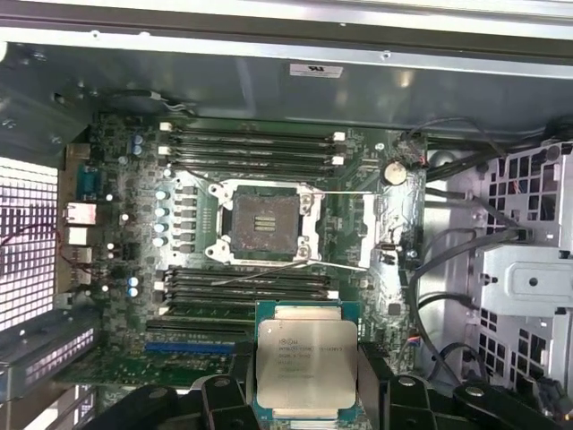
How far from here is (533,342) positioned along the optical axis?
264 millimetres

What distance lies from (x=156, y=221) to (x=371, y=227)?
0.632 ft

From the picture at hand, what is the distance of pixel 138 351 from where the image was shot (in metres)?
0.307

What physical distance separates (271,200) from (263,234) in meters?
0.031

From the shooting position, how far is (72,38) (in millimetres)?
165

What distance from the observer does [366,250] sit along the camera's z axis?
0.320 metres

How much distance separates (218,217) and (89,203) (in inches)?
4.17

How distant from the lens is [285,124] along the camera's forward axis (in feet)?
1.043

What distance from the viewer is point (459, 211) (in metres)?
0.338

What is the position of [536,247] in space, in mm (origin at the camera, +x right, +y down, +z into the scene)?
(173, 20, 242)

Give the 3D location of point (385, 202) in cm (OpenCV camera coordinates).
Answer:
(9.0, -1.6, 32.2)

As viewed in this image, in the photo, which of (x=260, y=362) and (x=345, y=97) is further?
(x=345, y=97)

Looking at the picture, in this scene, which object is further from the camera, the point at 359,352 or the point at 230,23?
the point at 230,23

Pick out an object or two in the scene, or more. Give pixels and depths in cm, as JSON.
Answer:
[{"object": "socket", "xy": [266, 225], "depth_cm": 31.7}, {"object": "motherboard", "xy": [122, 270], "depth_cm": 31.6}]

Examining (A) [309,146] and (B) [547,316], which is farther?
(A) [309,146]

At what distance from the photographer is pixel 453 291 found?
0.339 metres

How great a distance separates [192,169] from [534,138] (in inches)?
11.75

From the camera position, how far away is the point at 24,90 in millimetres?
197
